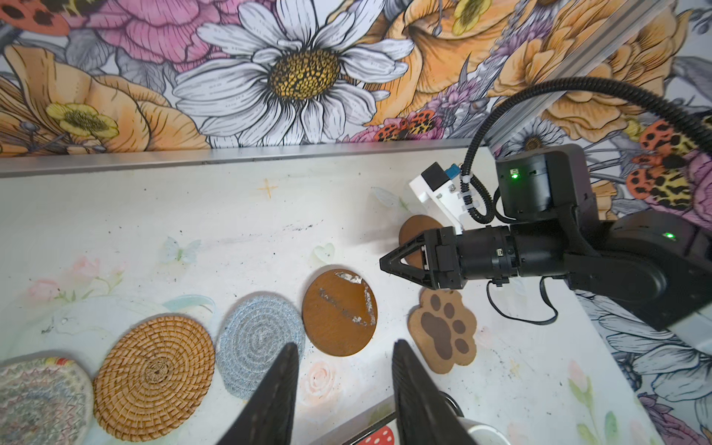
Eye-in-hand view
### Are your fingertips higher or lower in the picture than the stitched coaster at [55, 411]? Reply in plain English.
In the picture, the fingertips appear higher than the stitched coaster at [55, 411].

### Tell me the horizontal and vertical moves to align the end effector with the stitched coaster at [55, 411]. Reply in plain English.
Along its own axes, the gripper should go toward the stitched coaster at [55, 411] by 27.0cm to the left and 17.1cm down.

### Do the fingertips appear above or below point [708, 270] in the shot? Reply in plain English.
In the shot, the fingertips are below point [708, 270].

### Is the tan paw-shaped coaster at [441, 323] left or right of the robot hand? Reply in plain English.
The tan paw-shaped coaster at [441, 323] is positioned to the gripper's right.

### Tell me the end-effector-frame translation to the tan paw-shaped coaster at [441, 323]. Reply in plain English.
Measured from the fingertips in the tool frame, the tan paw-shaped coaster at [441, 323] lies 15.4cm to the right, 23.6cm down and 22.0cm forward.

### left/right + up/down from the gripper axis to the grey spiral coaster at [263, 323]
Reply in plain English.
The sideways and vertical offset from the gripper's axis to the grey spiral coaster at [263, 323] is 10.4cm to the left and 17.1cm down.

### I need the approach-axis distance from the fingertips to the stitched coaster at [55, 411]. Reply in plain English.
Projected onto the approach axis, the distance from the fingertips to the stitched coaster at [55, 411] comes to 7.3cm.

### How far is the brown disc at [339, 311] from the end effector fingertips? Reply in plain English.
The gap from the gripper tips to the brown disc at [339, 311] is around 26.7cm.

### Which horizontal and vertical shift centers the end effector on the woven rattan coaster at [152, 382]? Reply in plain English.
In the plane at right angles to the fingers, the tool must move to align with the woven rattan coaster at [152, 382] by 20.3cm to the left and 17.8cm down.

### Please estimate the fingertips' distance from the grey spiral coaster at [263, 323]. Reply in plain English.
The gap from the gripper tips to the grey spiral coaster at [263, 323] is around 26.0cm.

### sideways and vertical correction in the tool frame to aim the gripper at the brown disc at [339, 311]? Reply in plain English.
In the end effector's frame, pointing the fingers straight at the brown disc at [339, 311] calls for a shift of 0.7cm to the left and 18.2cm down.

